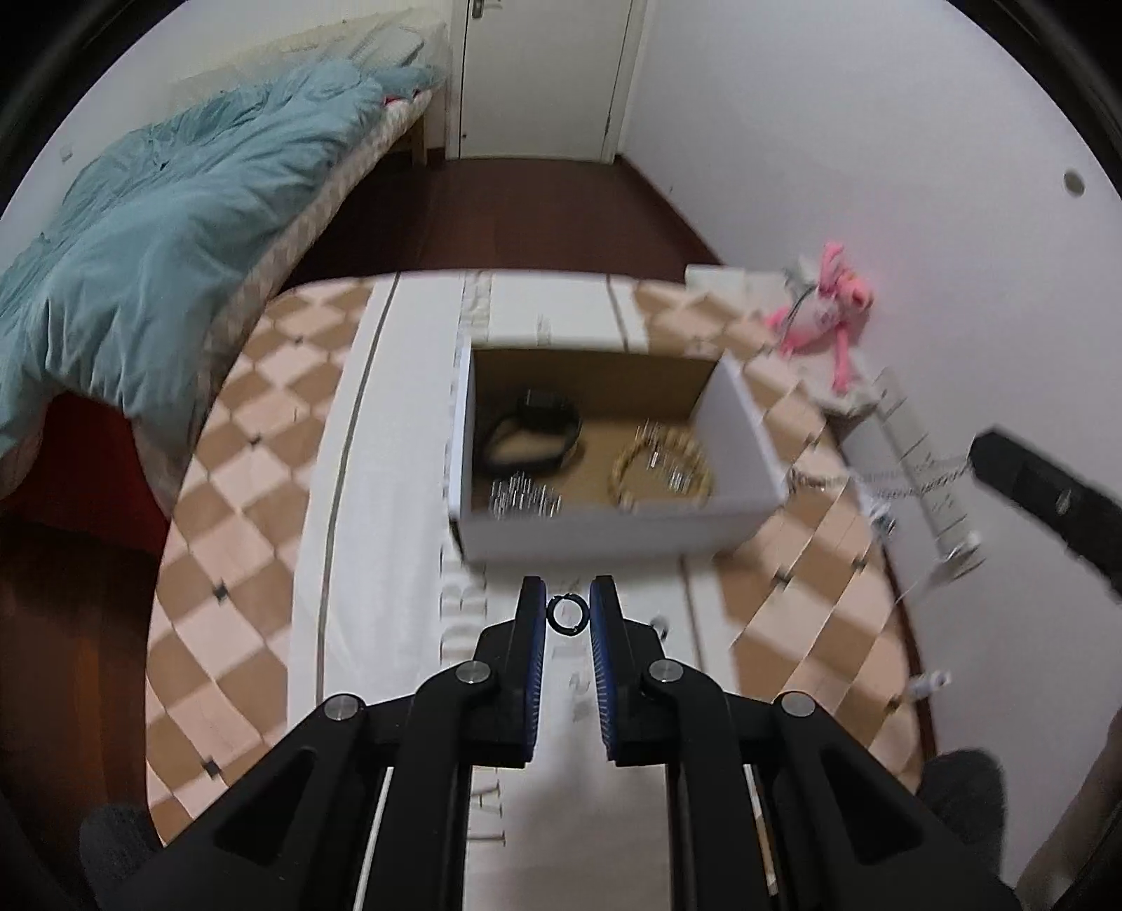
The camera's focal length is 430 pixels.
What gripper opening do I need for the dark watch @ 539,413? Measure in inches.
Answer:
The dark watch @ 539,413 is approximately 2.7 in in width.
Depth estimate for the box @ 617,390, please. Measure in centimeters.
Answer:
From where the picture was taken, the box @ 617,390 is about 29.8 cm away.
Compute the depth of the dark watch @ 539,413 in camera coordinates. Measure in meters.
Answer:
The distance from the camera to the dark watch @ 539,413 is 0.288 m.
